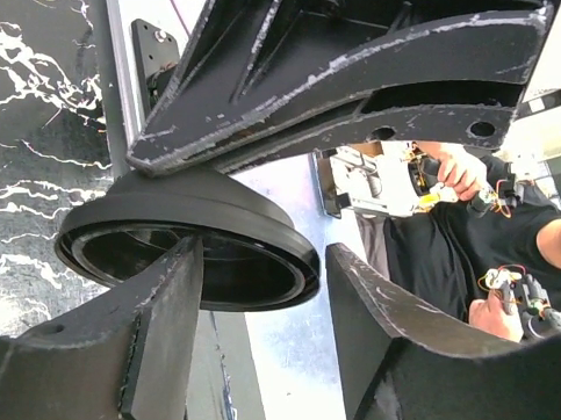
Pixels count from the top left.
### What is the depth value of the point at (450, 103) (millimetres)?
roughly 142 mm

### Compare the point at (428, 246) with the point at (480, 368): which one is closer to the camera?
the point at (480, 368)

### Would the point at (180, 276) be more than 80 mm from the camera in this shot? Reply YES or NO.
YES

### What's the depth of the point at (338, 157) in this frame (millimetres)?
roughly 929 mm

